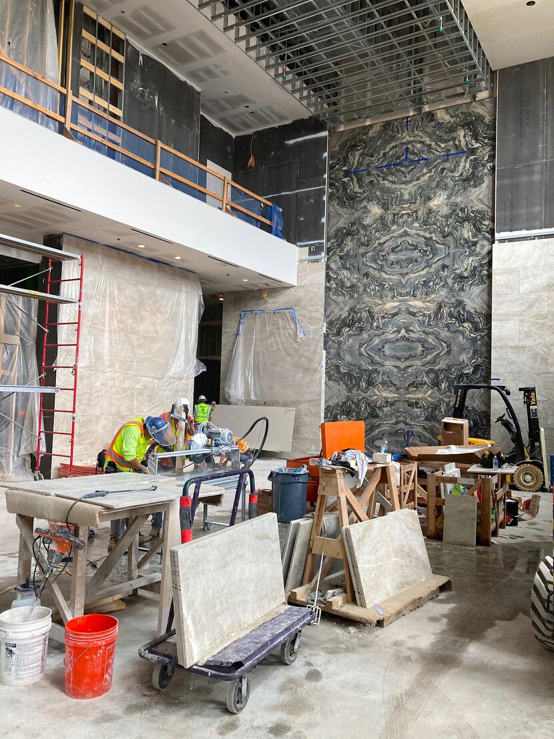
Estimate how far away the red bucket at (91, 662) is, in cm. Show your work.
Edges: (91, 614), (91, 699)
Real size ≈ 38.5 cm
Apparent size = 699 - 614 = 85 px
Focal length ≈ 570 px
Depth = focal length × real size / apparent size = 570 × 38.5 / 85 = 258.2 cm
